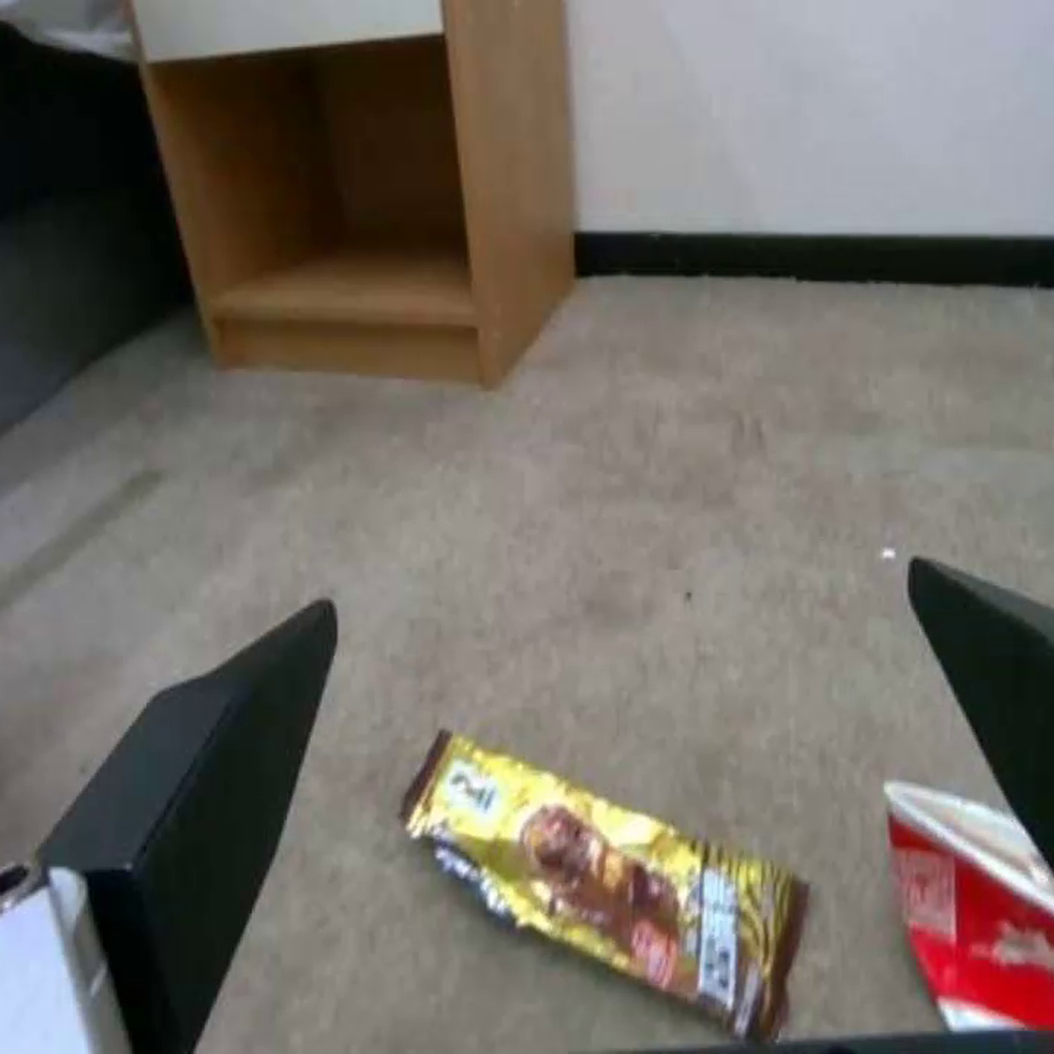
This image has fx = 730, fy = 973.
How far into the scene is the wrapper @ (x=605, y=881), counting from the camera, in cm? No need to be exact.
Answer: It's 35 cm away.
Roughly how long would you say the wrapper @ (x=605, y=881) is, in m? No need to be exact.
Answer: I'd say 0.20 m.
